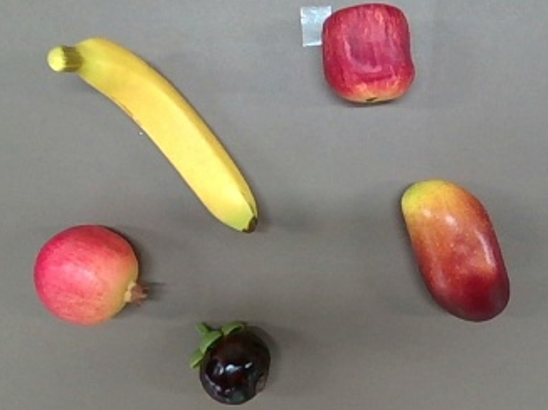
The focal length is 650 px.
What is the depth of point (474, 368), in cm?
56.5
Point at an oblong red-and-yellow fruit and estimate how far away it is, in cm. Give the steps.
Position in the image: (456, 249)
Edges: (435, 180), (478, 322)
Size in the image = √((478 − 435)² + (322 − 180)²) = 148 px
Actual size ≈ 11.5 cm
Distance = focal length × actual size ÷ size in the image = 650 × 11.5 ÷ 148 = 50.5 cm
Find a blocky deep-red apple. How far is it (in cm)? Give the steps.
Position in the image: (367, 52)
Edges: (354, 6), (360, 103)
Size in the image = √((360 − 354)² + (103 − 6)²) = 97 px
Actual size ≈ 6.9 cm
Distance = focal length × actual size ÷ size in the image = 650 × 6.9 ÷ 97 = 46.2 cm
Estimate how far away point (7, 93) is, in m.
0.529
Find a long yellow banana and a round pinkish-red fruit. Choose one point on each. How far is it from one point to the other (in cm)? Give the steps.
Long yellow banana: at (167, 128), depth ≈ 49.9 cm
Round pinkish-red fruit: at (86, 274), depth ≈ 49.0 cm
Gap across the image ≈ 12.6 cm
Depth gap = 49.9 − 49.0 = 0.9 cm
Distance = √(gap across the image² + depth gap²) = √(12.6² + 0.9²) = 12.6 cm
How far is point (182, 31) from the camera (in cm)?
51.6
